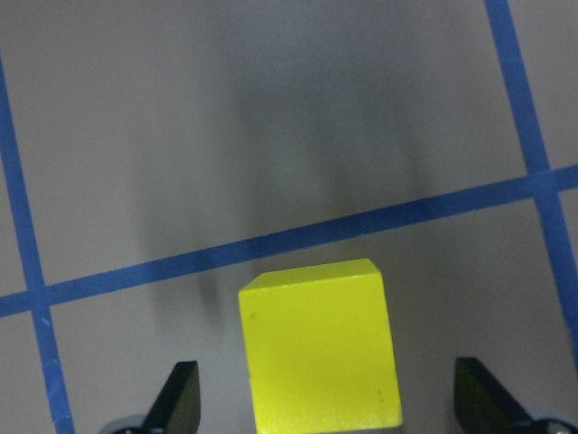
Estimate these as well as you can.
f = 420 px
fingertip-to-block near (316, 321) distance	0.03m.
